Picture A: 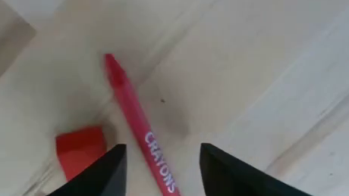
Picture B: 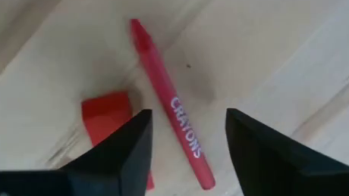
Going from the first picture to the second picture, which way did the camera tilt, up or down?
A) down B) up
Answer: A
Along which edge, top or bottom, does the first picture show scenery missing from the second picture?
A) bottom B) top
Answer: B
